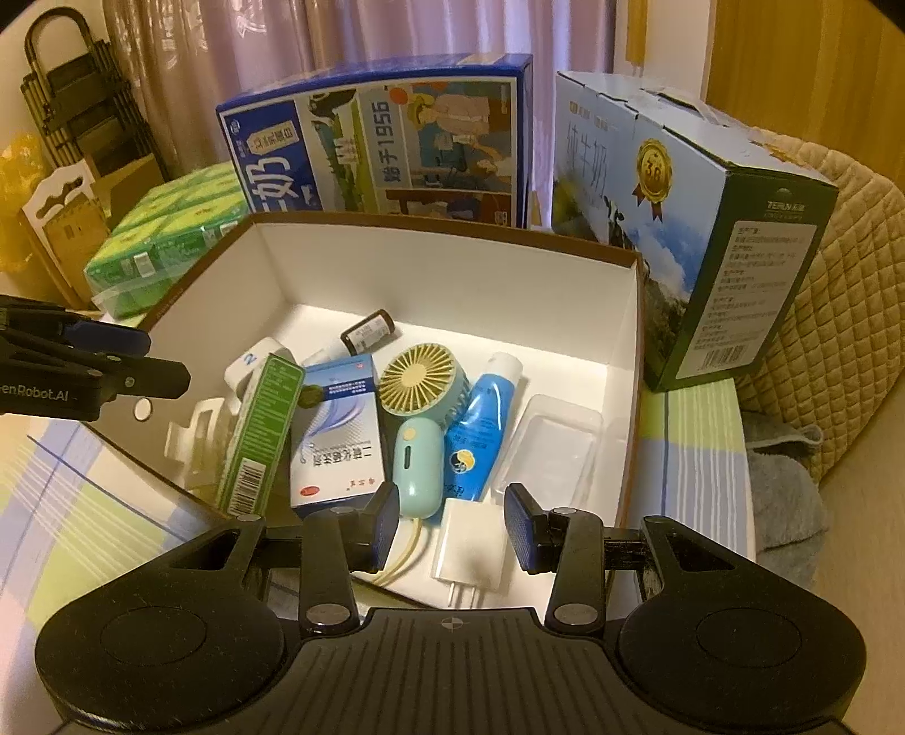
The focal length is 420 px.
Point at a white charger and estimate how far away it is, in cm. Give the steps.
Location: (470, 546)
Edge pixels: (435, 548), (504, 561)
Size in the image = √((504 - 435)² + (561 - 548)²) = 70 px
Real size ≈ 4.2 cm
Distance = focal length × real size / size in the image = 420 × 4.2 / 70 = 25.2 cm
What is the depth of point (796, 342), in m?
0.416
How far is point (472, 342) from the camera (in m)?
0.375
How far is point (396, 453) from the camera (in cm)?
27.2
